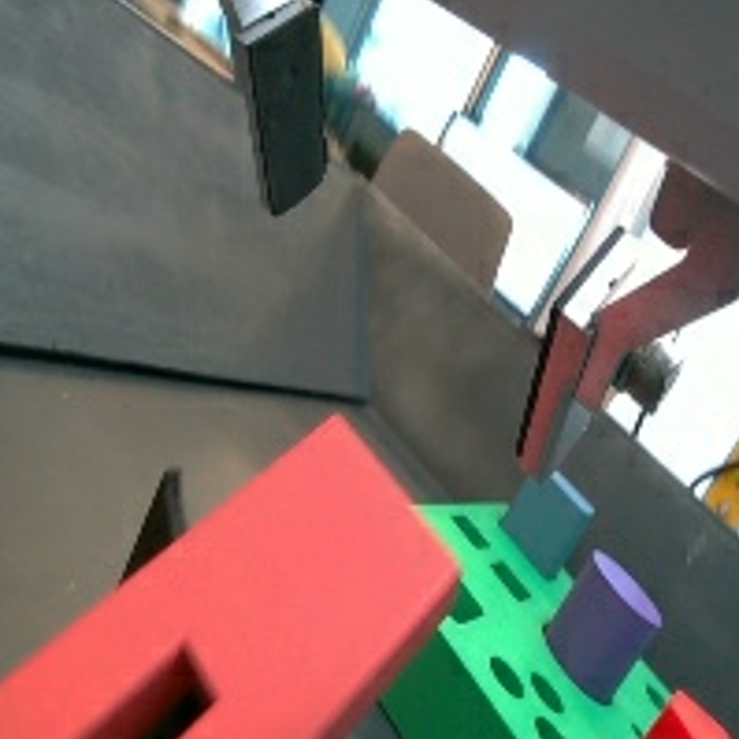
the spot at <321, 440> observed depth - 20.1 centimeters
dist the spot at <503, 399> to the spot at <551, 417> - 48.4 centimeters
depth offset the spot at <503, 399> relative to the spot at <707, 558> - 10.2 centimeters
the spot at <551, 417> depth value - 12.0 centimeters
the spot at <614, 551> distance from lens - 52.1 centimeters
